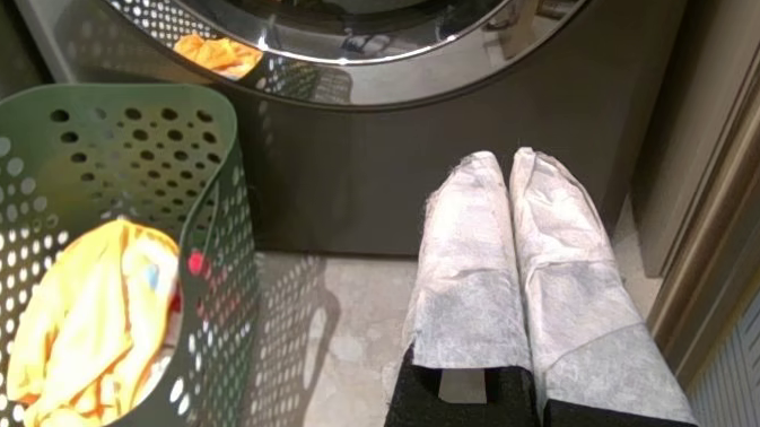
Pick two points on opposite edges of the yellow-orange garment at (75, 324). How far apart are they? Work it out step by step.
Real size ≈ 14.0 cm
Edges: (28, 306), (153, 356)
Size in the image = sqrt((153 - 28)^2 + (356 - 306)^2) = 135 px
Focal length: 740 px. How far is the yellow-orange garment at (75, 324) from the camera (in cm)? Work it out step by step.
Depth = focal length * real size / size in the image = 740 * 14.0 / 135 = 76.7 cm
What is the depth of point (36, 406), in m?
0.74
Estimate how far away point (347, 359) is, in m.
0.87
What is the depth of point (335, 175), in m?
0.83
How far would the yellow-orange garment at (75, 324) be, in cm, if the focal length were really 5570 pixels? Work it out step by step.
Depth = focal length * real size / size in the image = 5570 * 14.0 / 135 = 577.6 cm
